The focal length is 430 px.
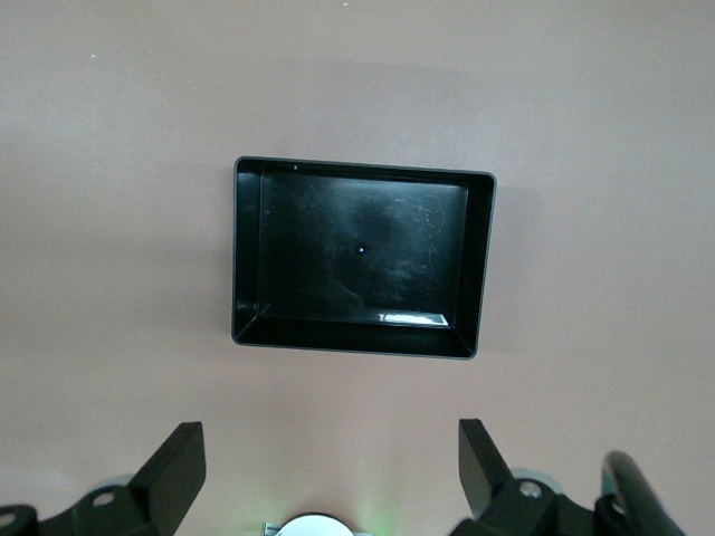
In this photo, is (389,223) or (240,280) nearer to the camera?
(240,280)

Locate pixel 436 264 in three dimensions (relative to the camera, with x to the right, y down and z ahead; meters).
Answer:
(0.114, -0.009, 0.649)

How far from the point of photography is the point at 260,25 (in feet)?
1.956

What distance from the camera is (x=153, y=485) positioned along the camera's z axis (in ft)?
0.372

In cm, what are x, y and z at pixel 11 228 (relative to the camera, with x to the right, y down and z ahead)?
(-53.0, -6.3, 65.1)

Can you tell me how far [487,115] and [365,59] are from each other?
188 millimetres

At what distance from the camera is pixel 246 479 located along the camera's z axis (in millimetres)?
716

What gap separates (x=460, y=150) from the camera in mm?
620

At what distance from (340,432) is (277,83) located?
1.779ft

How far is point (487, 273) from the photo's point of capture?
0.650 metres

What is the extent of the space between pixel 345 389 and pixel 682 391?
0.528 m

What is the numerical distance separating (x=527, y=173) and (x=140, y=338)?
0.642 metres

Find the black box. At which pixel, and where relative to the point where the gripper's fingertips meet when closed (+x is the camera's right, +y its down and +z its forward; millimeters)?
[360, 257], offset (11, -78, 486)

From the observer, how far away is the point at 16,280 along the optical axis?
0.666 meters

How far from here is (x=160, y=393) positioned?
2.276ft

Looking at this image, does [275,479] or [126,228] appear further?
[275,479]

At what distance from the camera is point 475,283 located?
1.944ft

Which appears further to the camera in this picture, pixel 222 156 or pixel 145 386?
pixel 145 386
